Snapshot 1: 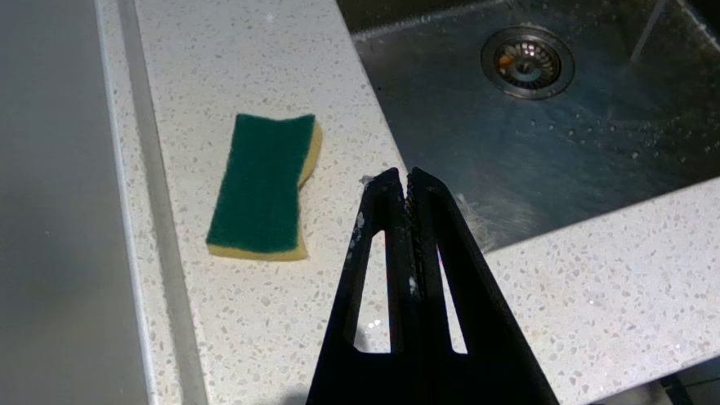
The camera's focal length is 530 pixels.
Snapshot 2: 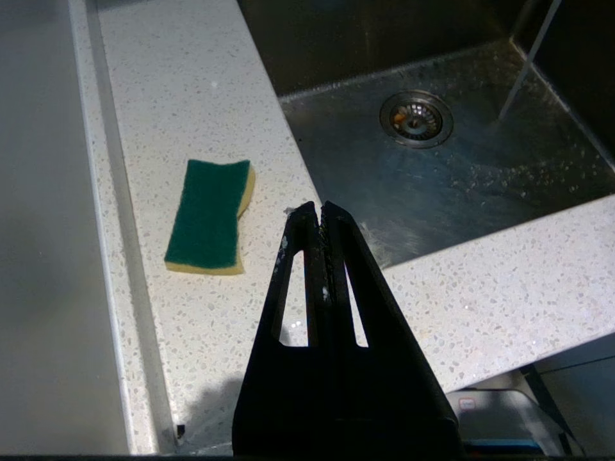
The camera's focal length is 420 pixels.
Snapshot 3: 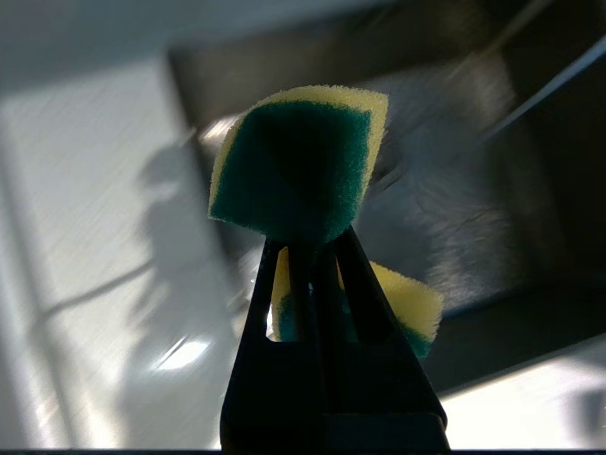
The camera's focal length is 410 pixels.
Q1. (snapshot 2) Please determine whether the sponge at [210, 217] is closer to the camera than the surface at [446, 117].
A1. yes

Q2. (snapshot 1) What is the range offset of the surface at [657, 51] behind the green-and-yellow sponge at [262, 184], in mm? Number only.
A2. 300

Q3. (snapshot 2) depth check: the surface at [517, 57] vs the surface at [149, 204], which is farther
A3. surface at [517, 57]

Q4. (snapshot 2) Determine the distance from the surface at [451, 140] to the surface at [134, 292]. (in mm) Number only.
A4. 544

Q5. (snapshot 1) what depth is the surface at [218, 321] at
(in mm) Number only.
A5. 317

